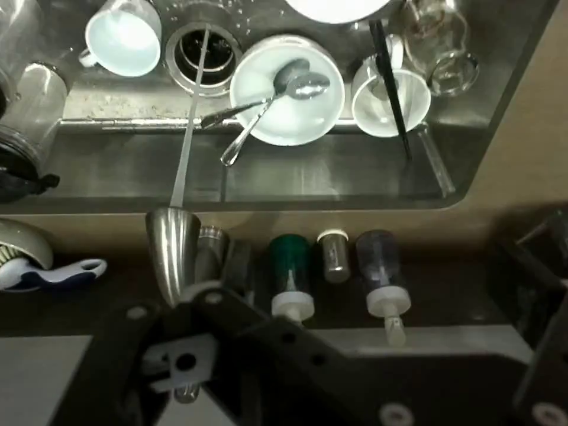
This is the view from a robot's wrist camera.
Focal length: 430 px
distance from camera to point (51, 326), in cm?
About 65.0 centimetres.
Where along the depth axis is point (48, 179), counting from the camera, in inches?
About 21.6 inches.
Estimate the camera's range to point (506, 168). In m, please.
About 0.560 metres.
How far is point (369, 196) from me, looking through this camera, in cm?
About 64.7 centimetres.
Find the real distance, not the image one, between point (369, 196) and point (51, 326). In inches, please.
About 20.1 inches.
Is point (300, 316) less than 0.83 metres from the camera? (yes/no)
Yes.
